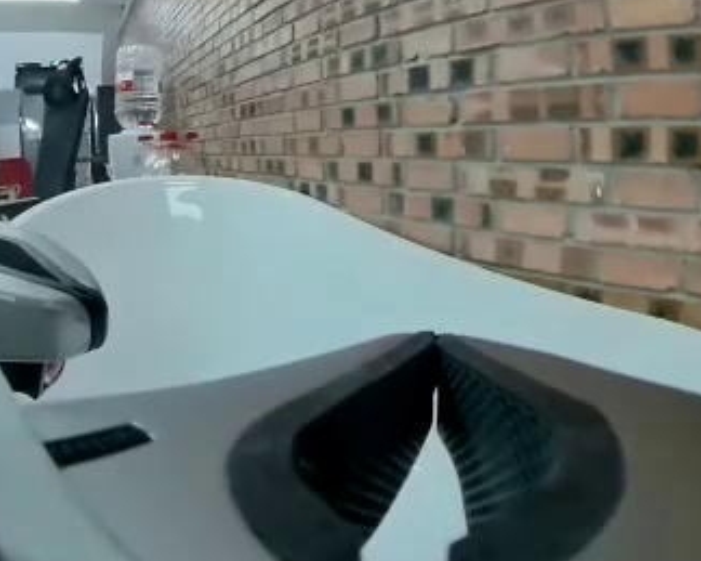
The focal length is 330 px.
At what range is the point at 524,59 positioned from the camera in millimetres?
340

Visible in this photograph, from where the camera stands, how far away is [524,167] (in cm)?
40.9

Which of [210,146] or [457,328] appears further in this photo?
[210,146]

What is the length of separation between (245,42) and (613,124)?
1.092 metres

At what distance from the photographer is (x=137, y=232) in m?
0.747

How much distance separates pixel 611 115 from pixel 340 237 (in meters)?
0.552

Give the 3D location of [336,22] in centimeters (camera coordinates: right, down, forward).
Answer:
(-6.0, -54.9, 57.7)

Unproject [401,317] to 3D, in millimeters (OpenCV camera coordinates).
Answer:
(90, 68, 604)

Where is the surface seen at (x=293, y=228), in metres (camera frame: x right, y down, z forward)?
(-0.136, -0.117, 0.780)

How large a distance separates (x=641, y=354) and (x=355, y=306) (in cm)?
49.3

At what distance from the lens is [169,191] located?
30.80 inches

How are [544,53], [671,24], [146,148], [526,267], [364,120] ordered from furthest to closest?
1. [146,148]
2. [364,120]
3. [526,267]
4. [544,53]
5. [671,24]

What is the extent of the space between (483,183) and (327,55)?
475 millimetres

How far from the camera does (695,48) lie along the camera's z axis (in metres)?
0.176

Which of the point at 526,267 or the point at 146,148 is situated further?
the point at 146,148

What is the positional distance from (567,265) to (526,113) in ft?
0.776

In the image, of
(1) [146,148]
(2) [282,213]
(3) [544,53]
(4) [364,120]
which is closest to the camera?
(3) [544,53]

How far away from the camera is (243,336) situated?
0.799 metres

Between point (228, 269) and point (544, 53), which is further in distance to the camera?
point (228, 269)

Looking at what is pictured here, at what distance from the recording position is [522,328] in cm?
44.7

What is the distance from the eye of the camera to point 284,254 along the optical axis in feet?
2.546

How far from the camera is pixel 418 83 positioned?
1.597 feet

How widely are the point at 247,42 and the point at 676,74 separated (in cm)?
113.7
